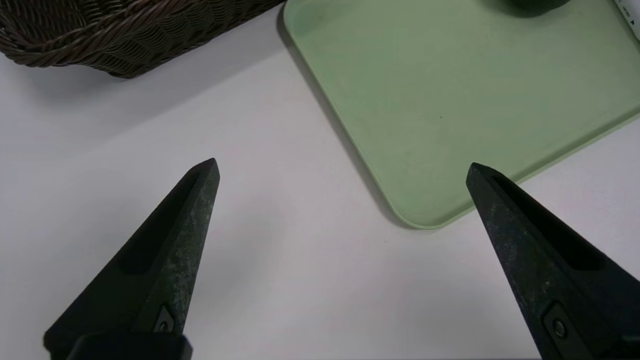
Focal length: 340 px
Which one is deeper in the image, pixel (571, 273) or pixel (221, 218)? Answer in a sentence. It would be pixel (221, 218).
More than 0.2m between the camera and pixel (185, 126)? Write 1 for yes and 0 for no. 1
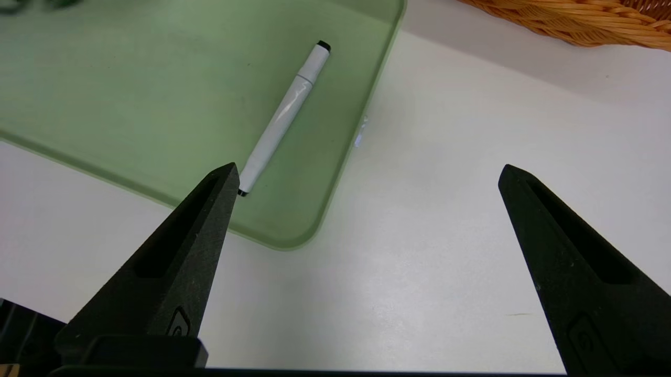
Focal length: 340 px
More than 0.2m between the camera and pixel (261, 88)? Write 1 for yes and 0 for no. 1
